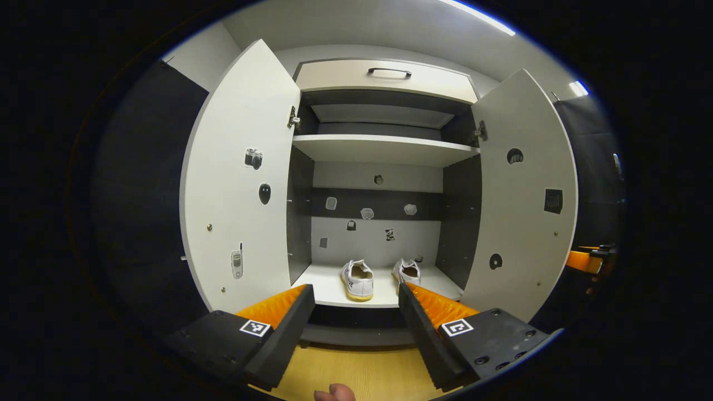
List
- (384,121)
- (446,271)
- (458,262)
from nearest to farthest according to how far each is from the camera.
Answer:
(458,262) < (446,271) < (384,121)

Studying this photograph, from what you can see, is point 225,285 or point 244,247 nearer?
point 225,285

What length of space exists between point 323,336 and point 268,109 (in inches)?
26.76

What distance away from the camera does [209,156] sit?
146 mm

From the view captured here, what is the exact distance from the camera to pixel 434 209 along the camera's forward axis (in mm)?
640

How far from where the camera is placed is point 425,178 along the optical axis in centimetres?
63.9

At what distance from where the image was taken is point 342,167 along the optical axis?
25.53 inches

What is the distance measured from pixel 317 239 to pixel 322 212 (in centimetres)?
12.2

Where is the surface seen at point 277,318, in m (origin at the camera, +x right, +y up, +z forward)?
(-0.049, -0.083, 0.081)

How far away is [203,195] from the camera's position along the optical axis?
144 mm

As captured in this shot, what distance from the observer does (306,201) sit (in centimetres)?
57.9

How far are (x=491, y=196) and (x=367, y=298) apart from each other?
1.338 ft

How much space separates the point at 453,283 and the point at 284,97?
72.5 centimetres

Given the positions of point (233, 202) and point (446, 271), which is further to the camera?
point (446, 271)

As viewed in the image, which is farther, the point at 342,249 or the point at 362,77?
the point at 342,249

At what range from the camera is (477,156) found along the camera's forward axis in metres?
0.383

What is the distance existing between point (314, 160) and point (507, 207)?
614 mm

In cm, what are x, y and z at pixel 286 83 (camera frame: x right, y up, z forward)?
(-15.5, 29.6, 28.5)

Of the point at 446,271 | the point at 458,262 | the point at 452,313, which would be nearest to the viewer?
the point at 452,313

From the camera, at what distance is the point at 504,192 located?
275 millimetres

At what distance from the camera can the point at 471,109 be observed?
1.175 ft

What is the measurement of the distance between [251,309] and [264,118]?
31.1 centimetres

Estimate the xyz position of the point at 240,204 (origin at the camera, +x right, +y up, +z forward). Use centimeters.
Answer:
(-16.8, -0.3, 21.8)
